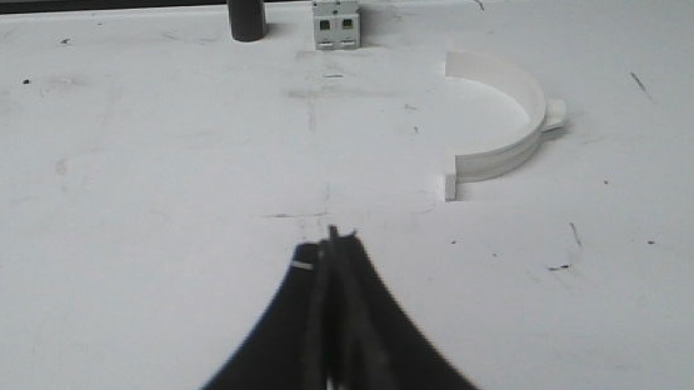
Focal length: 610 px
- tcp to the breaker at (336,14) along the approach axis, how far
- 36.9 cm
- How far apart sideways are the gripper tips and the breaker at (336,14), and in what direction?
- 0.7 cm to the right
